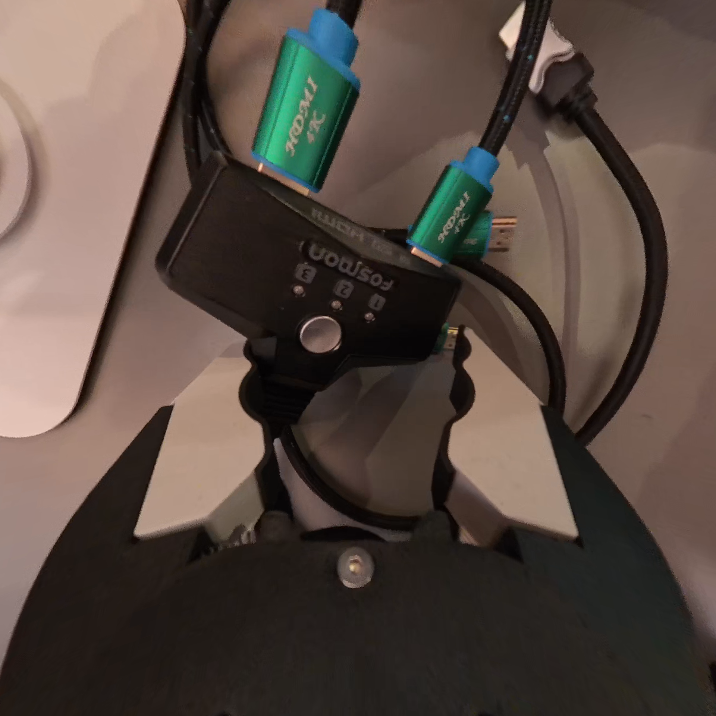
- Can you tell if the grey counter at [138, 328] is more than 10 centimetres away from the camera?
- Yes.
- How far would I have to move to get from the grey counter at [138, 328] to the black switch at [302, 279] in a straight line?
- ~11.0 centimetres.
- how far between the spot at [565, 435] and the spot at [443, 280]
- ~6.1 centimetres.
